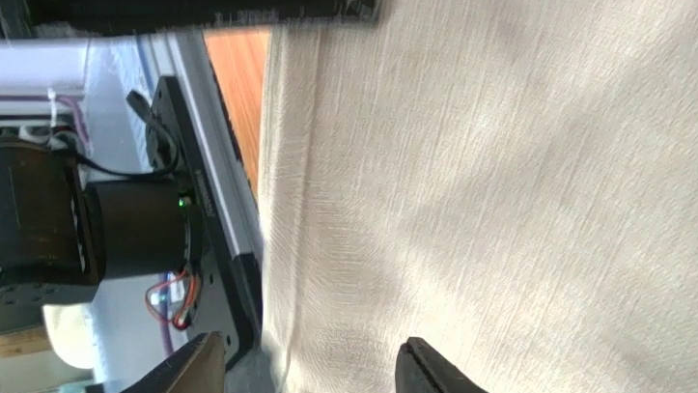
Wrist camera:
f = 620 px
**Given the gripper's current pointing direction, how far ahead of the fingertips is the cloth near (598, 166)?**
3.8 centimetres.

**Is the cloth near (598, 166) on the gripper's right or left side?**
Right.

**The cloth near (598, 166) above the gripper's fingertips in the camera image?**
Yes.

